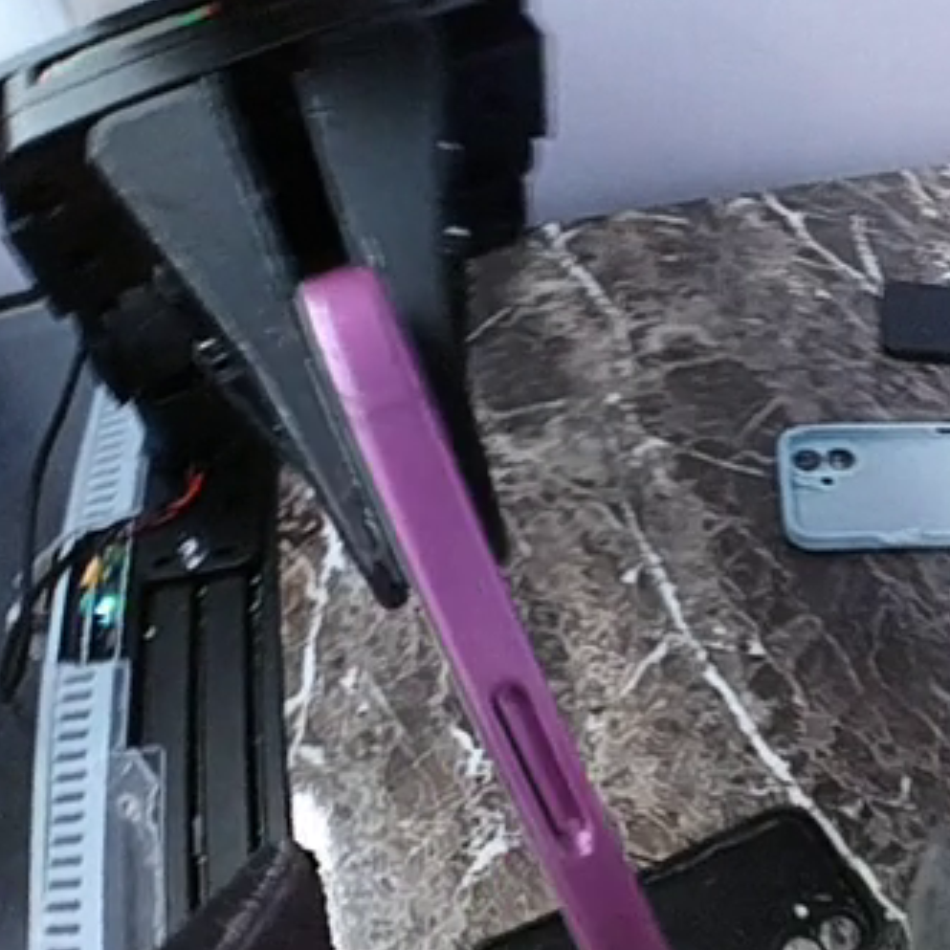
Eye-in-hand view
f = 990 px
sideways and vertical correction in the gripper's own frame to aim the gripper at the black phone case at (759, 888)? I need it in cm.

You'd move 5.3 centimetres right and 24.0 centimetres down.

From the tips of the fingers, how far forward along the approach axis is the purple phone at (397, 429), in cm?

Something like 3.8 centimetres.

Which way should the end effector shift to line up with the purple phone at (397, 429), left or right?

Left!

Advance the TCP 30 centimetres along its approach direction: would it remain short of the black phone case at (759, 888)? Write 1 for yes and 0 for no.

0

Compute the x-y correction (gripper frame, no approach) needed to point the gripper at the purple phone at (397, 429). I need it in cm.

Move 2.7 centimetres left and 3.5 centimetres up.

